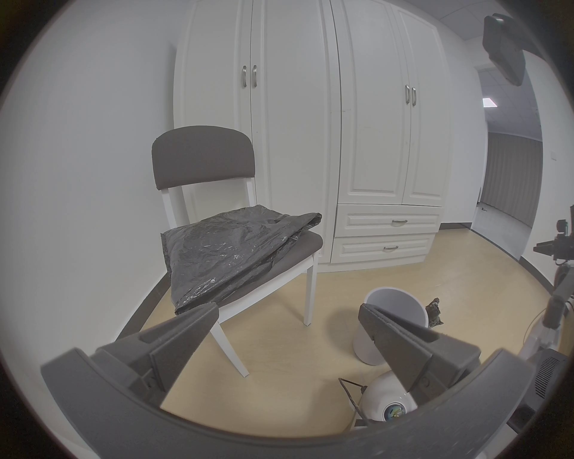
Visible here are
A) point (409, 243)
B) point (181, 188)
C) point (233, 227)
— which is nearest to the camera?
point (233, 227)

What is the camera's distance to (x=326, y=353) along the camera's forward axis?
19.51 inches

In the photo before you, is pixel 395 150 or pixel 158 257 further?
pixel 158 257

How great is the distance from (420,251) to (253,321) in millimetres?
1170

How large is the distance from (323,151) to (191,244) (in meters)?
0.635

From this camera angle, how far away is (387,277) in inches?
33.72

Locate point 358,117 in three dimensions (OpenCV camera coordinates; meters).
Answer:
(0.328, -0.516, 0.572)

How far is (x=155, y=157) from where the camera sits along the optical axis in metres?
0.366

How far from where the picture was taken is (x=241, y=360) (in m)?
0.473

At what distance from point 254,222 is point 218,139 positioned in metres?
0.348

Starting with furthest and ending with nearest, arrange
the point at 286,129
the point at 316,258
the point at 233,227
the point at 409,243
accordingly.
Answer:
the point at 409,243, the point at 286,129, the point at 316,258, the point at 233,227

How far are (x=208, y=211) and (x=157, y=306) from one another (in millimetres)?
628

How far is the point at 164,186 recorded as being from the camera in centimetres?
41.2

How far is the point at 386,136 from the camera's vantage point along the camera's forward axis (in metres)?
0.603

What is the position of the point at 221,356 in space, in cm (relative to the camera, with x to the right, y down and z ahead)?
(-25.7, 50.1, 47.8)

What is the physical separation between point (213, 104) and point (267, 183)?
454mm

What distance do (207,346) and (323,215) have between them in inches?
32.06

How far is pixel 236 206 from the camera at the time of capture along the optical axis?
748 millimetres

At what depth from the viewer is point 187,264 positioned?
0.267 meters

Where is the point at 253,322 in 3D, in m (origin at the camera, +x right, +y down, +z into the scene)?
(-0.151, 0.424, 0.638)

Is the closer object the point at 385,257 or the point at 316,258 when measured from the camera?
the point at 316,258

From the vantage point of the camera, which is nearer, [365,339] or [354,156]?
[365,339]

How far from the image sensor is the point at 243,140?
561 mm
